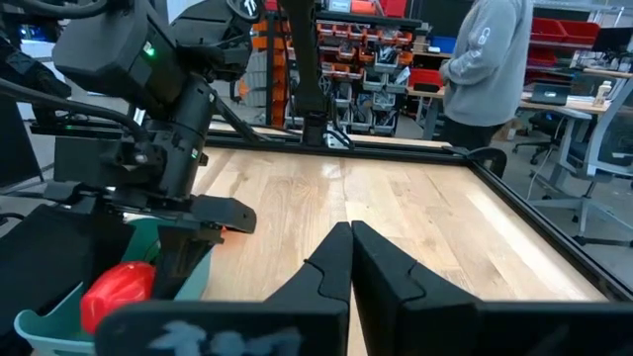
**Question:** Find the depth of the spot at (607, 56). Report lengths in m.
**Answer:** about 3.50 meters

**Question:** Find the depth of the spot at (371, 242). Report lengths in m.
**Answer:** about 0.09 meters

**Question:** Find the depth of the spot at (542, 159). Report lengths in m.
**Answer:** about 3.28 meters

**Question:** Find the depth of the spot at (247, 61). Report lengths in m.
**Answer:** about 0.32 meters

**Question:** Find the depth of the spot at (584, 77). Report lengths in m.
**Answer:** about 3.02 meters

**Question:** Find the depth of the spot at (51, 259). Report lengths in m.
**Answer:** about 0.34 meters

